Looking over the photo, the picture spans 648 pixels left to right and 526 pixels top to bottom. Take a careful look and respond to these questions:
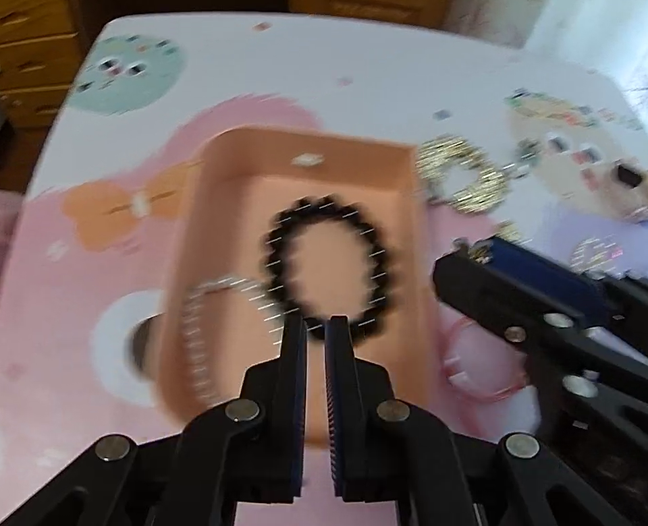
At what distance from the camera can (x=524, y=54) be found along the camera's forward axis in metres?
0.42

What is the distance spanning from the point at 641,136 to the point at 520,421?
412 mm

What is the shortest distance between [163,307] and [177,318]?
2.1 cm

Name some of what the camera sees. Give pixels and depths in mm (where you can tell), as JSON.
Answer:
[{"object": "red cord bracelet", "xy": [486, 369]}, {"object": "black bead bracelet", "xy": [371, 239]}, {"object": "pink open box", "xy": [236, 185], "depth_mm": 266}, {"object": "white pearl bracelet", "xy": [202, 348]}]

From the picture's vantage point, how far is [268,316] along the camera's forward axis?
233 millimetres

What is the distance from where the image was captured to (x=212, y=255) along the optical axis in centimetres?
24.0

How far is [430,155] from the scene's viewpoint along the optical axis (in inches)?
12.06

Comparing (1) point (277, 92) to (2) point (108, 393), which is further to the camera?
(1) point (277, 92)

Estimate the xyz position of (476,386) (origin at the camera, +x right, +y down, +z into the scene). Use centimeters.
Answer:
(9.2, 7.6, 23.3)

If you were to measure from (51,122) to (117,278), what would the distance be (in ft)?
3.42

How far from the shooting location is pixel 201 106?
303mm

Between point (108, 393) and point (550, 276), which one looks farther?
point (108, 393)

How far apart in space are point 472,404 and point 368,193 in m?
0.15

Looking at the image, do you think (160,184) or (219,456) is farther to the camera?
(160,184)

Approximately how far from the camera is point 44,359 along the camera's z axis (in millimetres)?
202

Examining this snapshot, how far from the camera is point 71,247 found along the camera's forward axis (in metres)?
0.24

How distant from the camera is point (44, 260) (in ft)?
0.75

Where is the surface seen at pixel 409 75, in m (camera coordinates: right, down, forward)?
(0.082, -0.175, 0.357)
